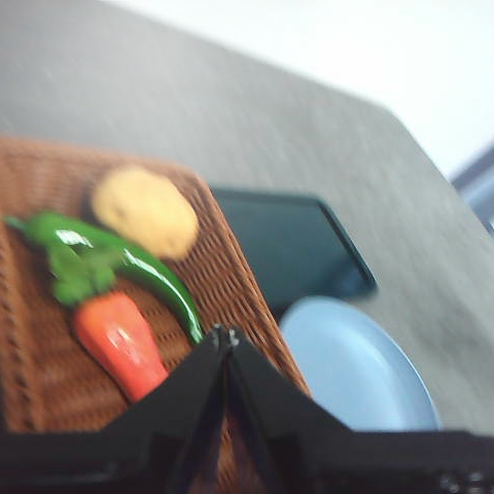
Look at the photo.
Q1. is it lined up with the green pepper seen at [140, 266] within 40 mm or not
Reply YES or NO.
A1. NO.

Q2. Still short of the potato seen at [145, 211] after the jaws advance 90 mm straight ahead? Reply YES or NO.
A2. YES.

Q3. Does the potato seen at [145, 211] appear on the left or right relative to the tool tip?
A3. Left.

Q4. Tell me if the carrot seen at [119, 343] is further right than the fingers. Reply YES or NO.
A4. NO.

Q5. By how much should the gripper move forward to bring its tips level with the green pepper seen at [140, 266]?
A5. 207 mm.

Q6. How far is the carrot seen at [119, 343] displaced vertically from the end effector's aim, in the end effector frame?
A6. Down: 87 mm.

